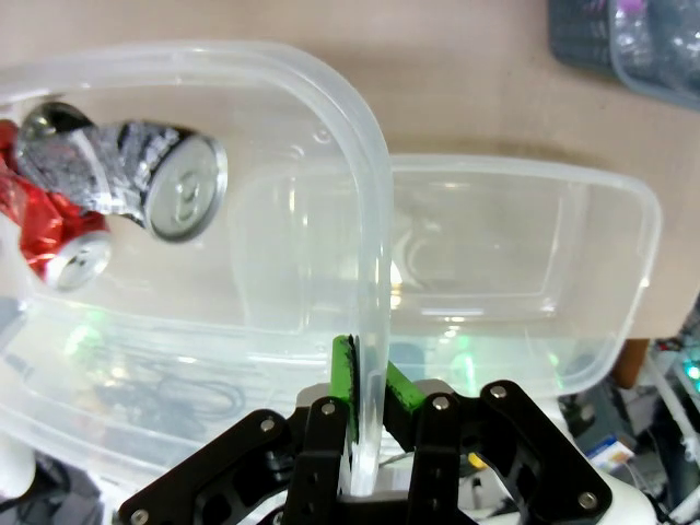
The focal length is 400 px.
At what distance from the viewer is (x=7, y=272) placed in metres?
0.35

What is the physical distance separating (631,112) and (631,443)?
1531 millimetres

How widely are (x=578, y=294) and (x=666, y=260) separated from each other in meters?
0.12

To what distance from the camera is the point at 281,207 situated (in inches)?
12.37

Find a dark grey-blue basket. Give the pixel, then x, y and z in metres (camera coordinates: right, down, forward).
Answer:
(591, 33), at (0.156, -0.154, 0.190)

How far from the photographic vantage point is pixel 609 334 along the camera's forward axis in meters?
0.30

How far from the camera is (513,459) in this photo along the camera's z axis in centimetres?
9.3

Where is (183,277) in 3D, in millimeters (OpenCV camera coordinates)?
(-158, 6, 354)

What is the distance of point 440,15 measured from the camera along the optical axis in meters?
0.27

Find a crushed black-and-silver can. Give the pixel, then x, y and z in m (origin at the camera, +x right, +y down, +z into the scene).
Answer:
[142,175], at (-0.085, -0.039, 0.144)

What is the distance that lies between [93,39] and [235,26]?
0.16 m

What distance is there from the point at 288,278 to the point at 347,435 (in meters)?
0.25

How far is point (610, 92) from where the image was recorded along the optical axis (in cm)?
27.6

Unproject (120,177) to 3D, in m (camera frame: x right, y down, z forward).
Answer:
(-0.095, -0.038, 0.143)

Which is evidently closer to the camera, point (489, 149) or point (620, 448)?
point (489, 149)

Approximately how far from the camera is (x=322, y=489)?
77 mm

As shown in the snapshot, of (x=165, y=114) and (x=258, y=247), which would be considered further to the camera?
(x=258, y=247)

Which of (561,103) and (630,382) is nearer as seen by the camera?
(561,103)

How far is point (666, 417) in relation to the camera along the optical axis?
5.251 feet

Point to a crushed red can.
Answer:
(43, 236)
